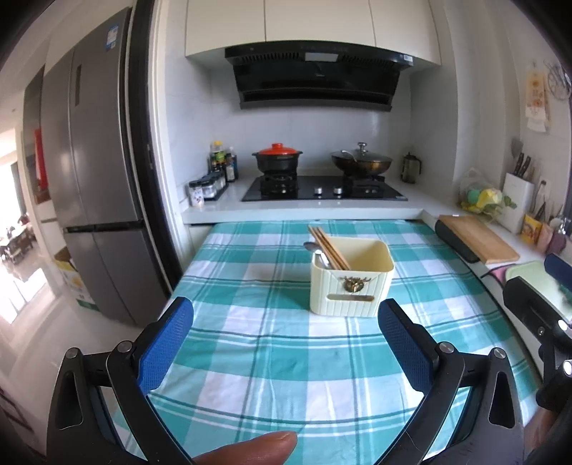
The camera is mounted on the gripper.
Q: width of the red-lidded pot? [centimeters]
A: 20.0
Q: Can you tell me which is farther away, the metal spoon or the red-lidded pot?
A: red-lidded pot
